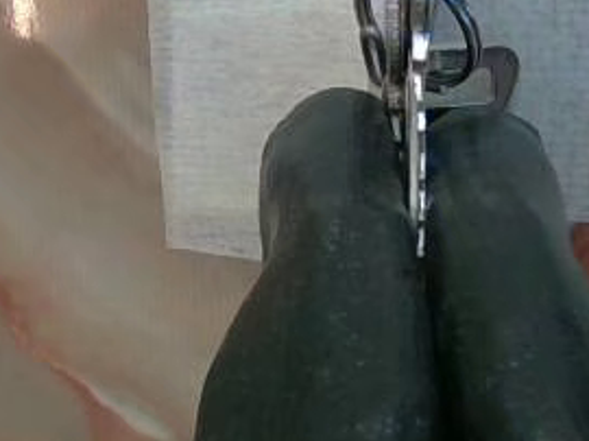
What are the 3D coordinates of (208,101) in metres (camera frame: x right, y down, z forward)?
(-0.013, -0.018, 0.133)

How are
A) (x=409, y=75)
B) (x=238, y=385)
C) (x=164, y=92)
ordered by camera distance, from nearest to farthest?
(x=238, y=385), (x=409, y=75), (x=164, y=92)

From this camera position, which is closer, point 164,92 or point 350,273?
point 350,273

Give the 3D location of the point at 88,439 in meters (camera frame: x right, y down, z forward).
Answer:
(-0.039, 0.041, 0.172)

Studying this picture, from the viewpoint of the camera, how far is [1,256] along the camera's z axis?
16.0 cm

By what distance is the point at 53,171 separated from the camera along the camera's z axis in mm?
149

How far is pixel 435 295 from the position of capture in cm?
7.0

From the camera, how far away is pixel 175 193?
142 mm

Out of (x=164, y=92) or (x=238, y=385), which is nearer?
(x=238, y=385)

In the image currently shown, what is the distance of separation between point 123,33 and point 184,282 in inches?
1.67

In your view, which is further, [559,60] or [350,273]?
[559,60]

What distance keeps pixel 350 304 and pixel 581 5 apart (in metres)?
0.064

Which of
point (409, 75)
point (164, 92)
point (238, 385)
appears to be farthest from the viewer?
point (164, 92)

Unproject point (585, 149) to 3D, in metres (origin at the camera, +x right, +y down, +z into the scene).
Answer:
(0.039, -0.010, 0.117)

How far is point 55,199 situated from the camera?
0.151 metres

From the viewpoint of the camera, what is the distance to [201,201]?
14.1 centimetres

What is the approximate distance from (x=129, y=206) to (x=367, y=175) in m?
0.067

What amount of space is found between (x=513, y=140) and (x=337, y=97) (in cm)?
2.2

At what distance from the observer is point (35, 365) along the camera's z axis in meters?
0.169

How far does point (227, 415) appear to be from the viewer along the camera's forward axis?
65mm

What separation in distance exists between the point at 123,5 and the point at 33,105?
0.083 ft

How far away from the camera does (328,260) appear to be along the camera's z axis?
7.0 centimetres

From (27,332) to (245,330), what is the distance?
0.106 metres
